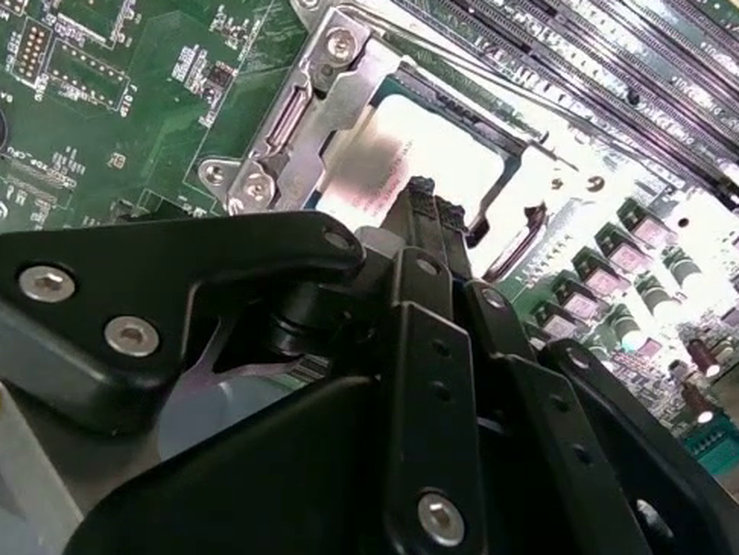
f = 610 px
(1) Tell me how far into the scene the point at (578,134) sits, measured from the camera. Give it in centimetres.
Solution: about 16.2 cm
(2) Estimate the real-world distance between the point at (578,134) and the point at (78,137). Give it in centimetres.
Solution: about 13.9 cm
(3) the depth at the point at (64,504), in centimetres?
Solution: about 6.4 cm
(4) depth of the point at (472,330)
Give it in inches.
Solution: about 4.4 in
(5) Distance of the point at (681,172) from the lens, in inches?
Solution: about 6.6 in
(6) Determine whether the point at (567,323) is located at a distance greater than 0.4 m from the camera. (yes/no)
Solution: no
